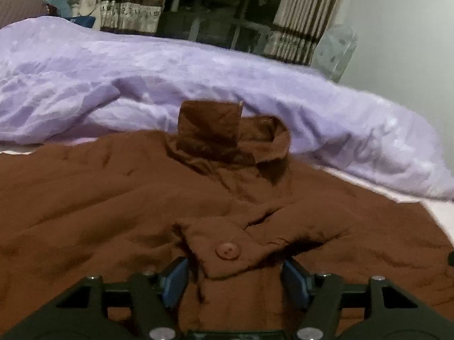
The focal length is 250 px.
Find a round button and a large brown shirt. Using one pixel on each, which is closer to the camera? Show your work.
Round button: pixel (228, 250), depth ≈ 14.4 cm
Large brown shirt: pixel (97, 201), depth ≈ 17.9 cm
Depths: 14.4 < 17.9
Answer: round button
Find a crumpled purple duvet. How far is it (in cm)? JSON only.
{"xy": [131, 83], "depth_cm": 32.2}
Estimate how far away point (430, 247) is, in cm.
22.0
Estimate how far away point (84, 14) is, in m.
1.355
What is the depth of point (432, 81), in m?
1.105
